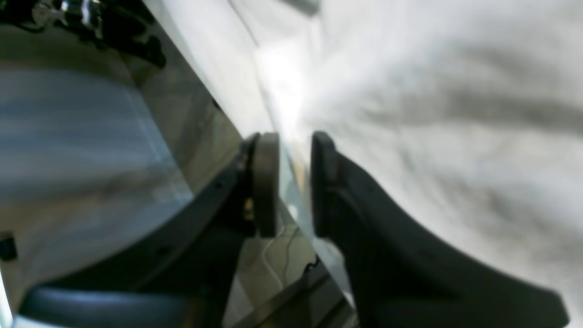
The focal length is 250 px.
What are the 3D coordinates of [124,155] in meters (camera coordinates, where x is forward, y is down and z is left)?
(1.447, -0.051, 0.966)

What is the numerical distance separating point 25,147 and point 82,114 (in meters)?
0.325

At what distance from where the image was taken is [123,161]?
142.0 centimetres

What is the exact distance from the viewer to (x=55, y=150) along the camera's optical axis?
1278 millimetres

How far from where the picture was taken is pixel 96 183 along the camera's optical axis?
4.216 feet

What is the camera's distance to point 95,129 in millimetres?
1445

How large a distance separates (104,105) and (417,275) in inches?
77.22

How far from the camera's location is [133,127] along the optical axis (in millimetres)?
1571

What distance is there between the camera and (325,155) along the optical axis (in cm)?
9.2

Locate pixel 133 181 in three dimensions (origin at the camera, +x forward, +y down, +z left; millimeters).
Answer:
(1389, 96, 879)

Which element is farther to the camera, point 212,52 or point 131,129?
point 131,129

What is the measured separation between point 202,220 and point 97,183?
5.150 feet

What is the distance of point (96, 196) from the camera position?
125.4 centimetres

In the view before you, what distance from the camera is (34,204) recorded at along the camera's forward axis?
3.627ft

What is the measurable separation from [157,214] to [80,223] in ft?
1.061

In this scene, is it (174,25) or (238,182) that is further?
(174,25)

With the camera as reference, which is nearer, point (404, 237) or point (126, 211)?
point (404, 237)
